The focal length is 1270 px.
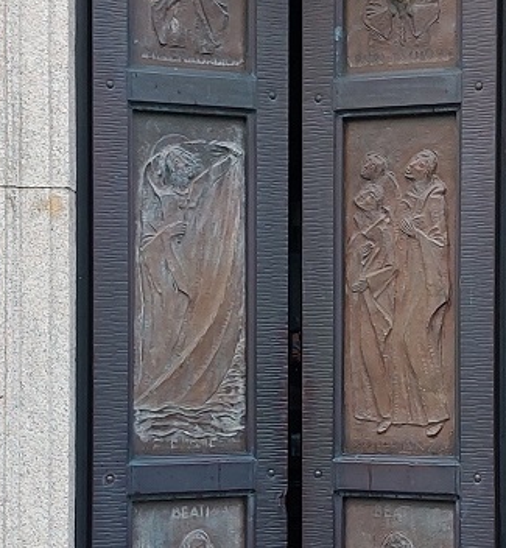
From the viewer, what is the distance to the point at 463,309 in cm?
353

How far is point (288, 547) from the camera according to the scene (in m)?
3.72

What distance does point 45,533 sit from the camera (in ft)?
11.2

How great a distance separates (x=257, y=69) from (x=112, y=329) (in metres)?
0.86

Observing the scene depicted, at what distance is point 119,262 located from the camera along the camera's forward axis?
358 centimetres

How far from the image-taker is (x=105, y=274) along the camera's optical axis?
3.57 meters

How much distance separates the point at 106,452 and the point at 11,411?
30cm

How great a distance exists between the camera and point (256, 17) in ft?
12.2

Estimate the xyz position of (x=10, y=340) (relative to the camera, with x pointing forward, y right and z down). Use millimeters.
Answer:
(3435, -654, 180)

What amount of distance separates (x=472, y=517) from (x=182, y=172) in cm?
128

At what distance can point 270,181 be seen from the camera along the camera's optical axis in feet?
12.1

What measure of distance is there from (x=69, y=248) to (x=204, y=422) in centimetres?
63

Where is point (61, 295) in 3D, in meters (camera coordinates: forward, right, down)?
(3.46, -0.52, 0.06)

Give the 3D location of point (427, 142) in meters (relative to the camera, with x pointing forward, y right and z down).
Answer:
(3.62, 0.50, -0.37)

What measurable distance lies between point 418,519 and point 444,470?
166mm

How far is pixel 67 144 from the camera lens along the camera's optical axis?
3479mm

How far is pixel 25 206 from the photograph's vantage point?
136 inches

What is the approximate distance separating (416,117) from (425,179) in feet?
0.59
